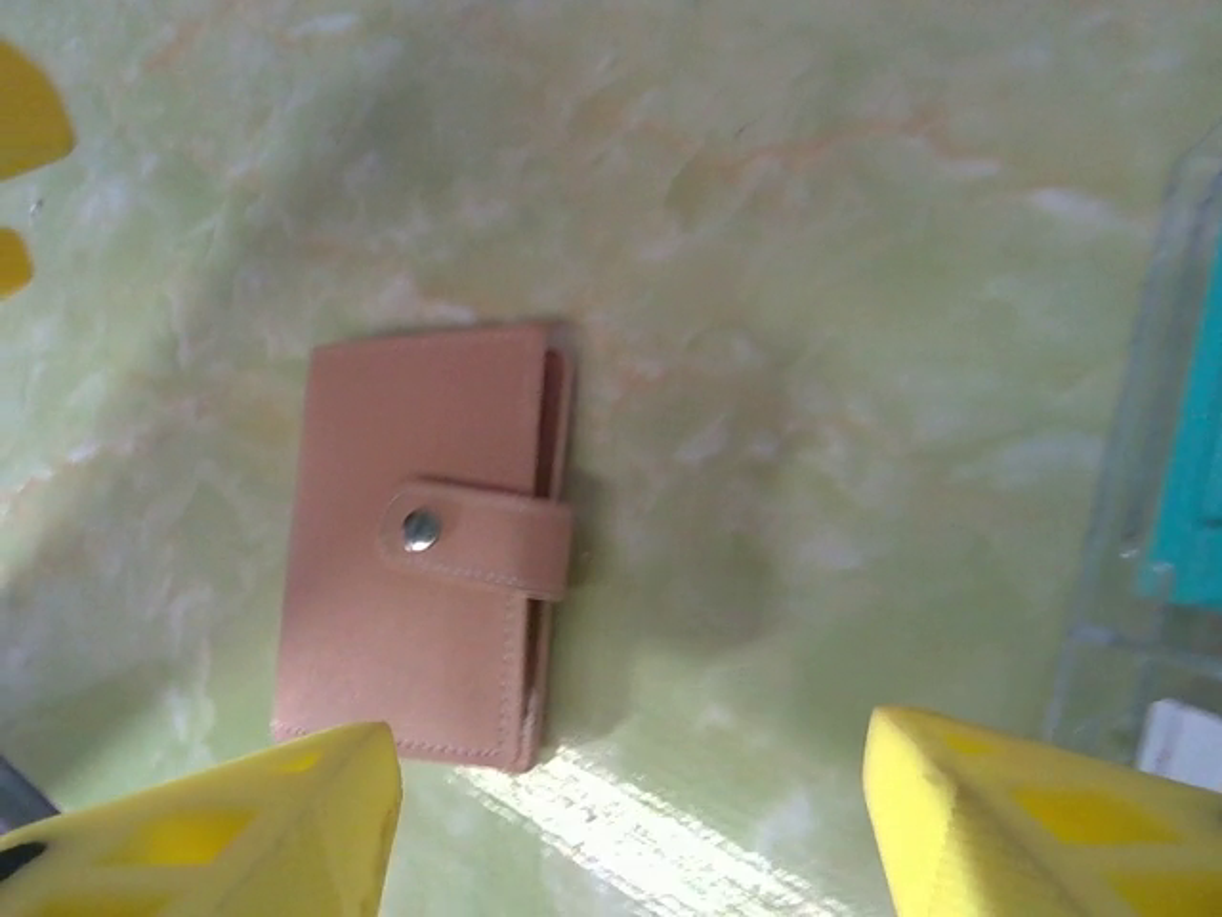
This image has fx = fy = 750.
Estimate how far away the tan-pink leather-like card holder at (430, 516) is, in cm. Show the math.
Physical size ≈ 10.4 cm
Edge pixels: (406, 755), (453, 332)
Apparent size = sqrt((453 - 406)^2 + (755 - 332)^2) = 426 px
Depth = focal length * physical size / apparent size = 750 * 10.4 / 426 = 18.3 cm
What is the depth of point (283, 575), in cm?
21.8
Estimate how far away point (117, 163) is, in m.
0.278
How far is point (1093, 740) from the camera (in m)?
0.140
